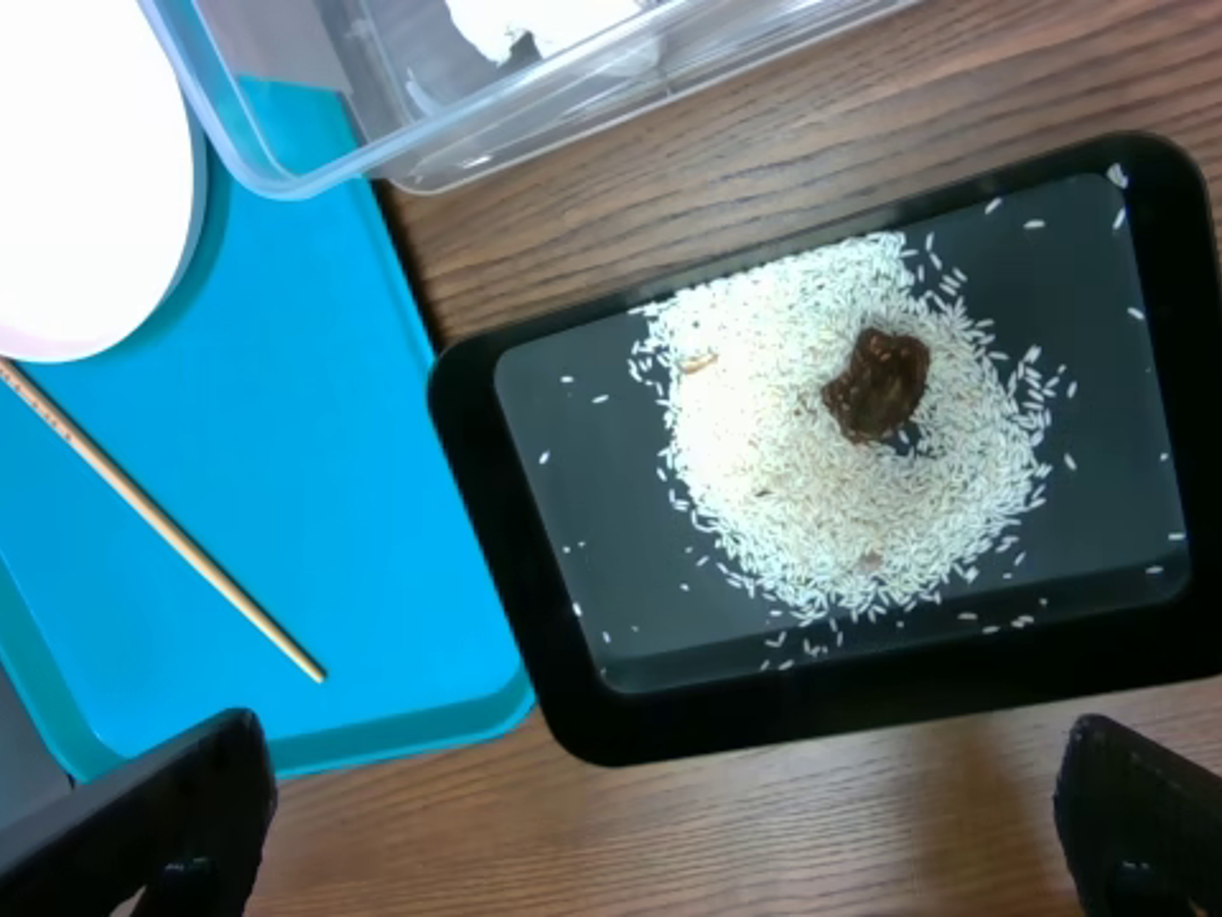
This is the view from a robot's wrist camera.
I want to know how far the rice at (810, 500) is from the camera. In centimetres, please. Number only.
33.3

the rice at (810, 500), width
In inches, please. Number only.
5.1

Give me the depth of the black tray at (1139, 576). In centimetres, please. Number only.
31.7

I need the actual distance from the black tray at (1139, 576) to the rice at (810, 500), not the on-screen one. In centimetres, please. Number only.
12.9

